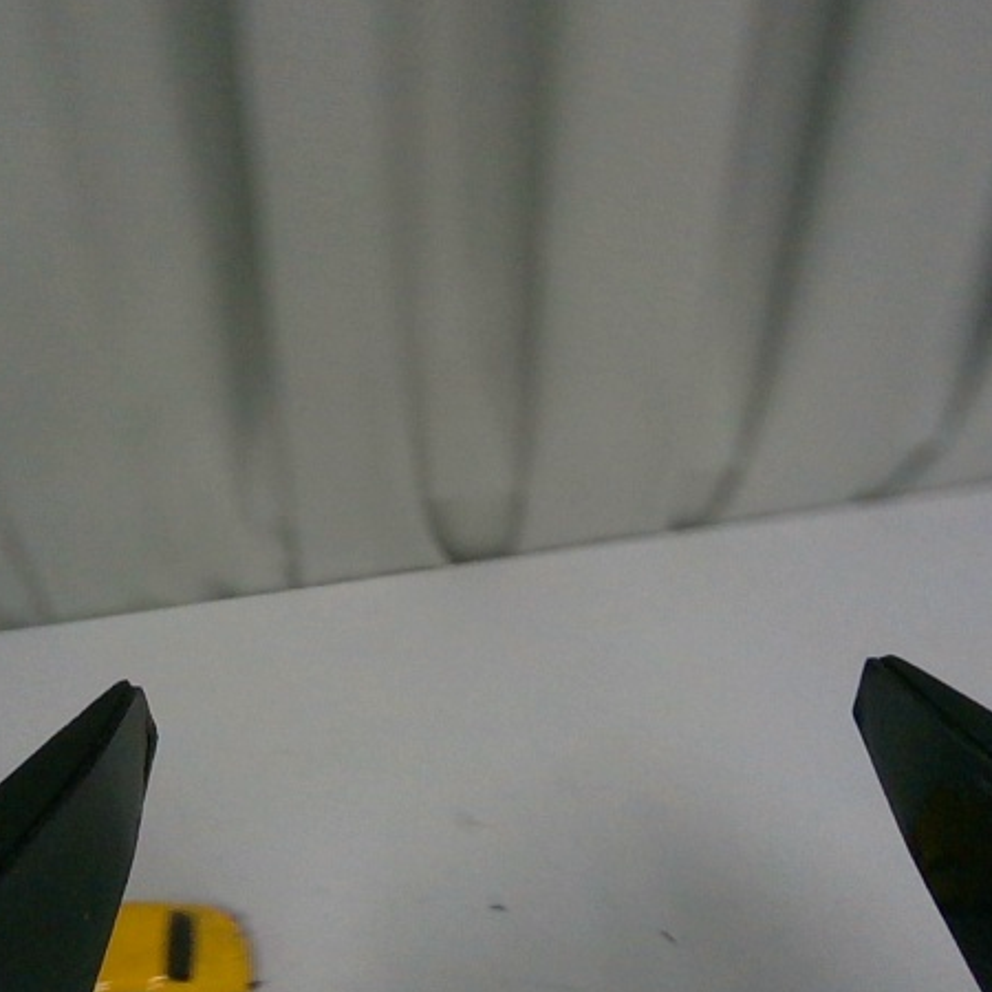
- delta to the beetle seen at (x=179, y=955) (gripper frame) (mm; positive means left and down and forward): [89, 246, 120]
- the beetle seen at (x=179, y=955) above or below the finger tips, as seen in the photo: below
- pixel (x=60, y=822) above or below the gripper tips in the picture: below
